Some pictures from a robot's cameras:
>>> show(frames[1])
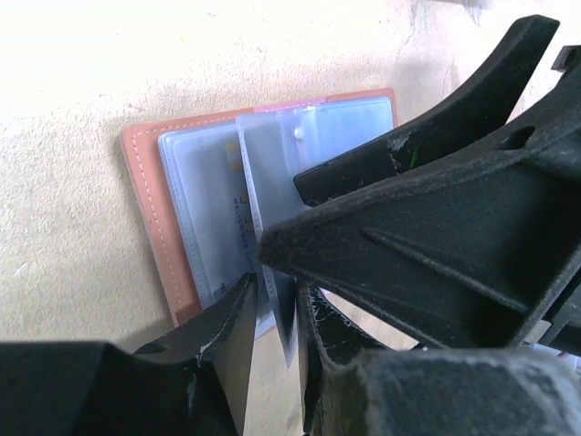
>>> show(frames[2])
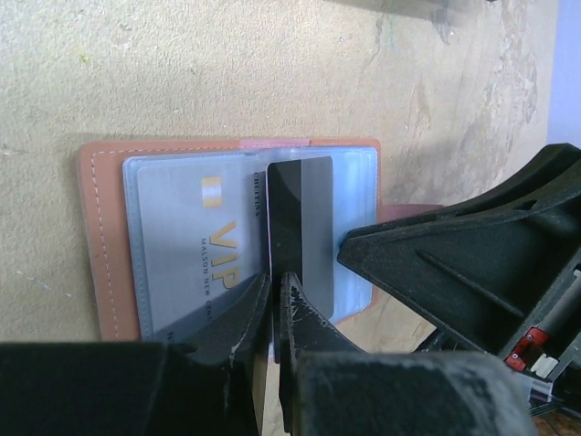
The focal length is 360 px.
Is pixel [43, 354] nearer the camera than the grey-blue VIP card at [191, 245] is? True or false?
true
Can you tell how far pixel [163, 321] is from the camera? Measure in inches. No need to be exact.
5
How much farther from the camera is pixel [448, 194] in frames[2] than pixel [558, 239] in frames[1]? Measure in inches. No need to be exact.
8
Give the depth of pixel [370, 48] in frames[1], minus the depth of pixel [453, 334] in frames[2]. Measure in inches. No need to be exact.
2
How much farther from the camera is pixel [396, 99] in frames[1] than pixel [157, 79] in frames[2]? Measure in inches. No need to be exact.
4
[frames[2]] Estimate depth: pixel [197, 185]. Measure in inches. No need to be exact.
5
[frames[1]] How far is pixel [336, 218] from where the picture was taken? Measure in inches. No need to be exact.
4
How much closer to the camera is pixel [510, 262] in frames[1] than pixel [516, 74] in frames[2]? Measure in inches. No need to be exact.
11
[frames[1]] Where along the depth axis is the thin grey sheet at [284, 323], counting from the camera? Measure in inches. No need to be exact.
6
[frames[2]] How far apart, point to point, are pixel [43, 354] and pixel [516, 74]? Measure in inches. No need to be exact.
19
